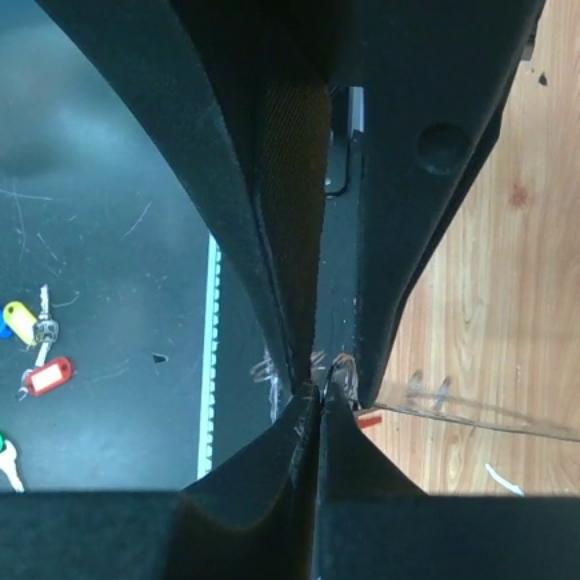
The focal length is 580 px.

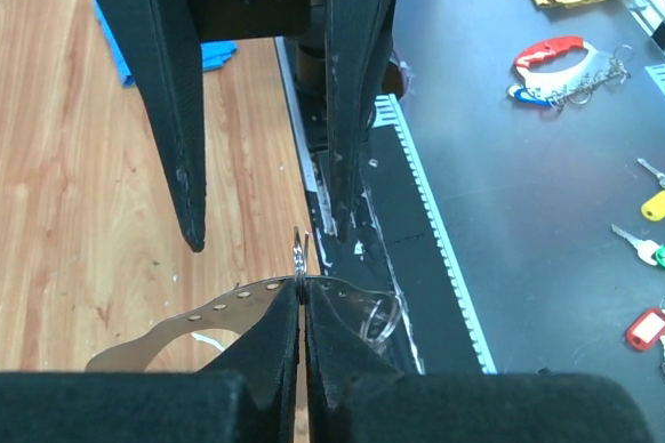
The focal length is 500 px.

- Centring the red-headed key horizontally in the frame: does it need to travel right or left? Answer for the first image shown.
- right
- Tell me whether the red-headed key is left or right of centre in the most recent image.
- right
